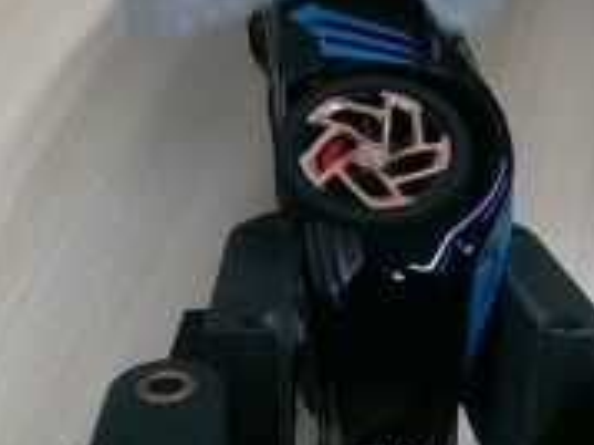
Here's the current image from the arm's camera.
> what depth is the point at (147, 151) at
~6.4 in
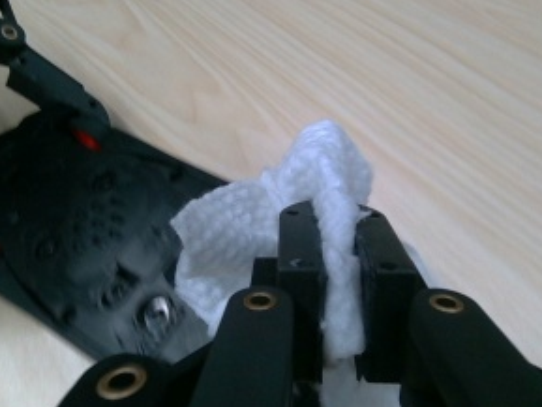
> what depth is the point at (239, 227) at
~3.6 in
